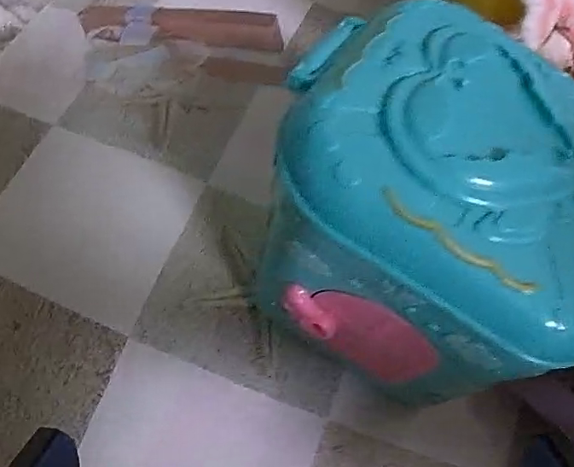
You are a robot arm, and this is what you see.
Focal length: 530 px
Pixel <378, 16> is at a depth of 0.117m.
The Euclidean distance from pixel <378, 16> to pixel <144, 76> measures 0.118m.
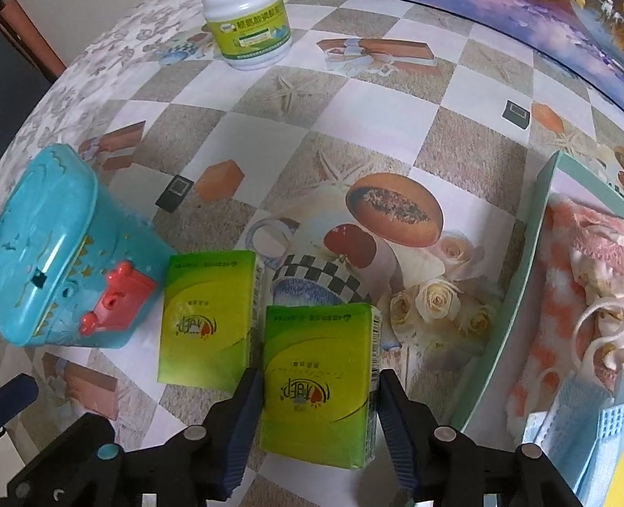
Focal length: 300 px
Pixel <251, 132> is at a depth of 0.186m.
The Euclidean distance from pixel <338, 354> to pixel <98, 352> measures 0.156m.
